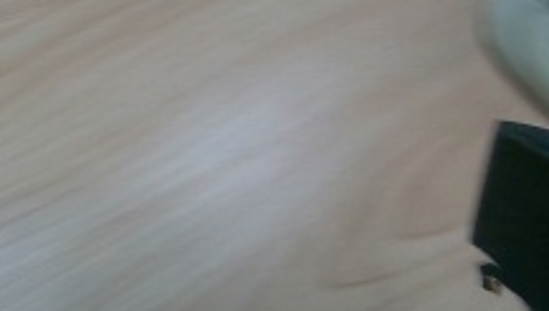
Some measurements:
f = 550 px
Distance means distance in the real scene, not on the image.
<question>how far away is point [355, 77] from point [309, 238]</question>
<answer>70mm.</answer>
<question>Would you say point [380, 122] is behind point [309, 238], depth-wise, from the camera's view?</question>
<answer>Yes.</answer>
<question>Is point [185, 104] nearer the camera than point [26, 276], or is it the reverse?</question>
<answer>Point [26, 276].</answer>
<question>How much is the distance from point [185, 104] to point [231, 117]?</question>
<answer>15mm.</answer>
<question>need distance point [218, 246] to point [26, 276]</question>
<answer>49mm.</answer>
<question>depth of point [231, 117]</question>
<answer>174mm.</answer>
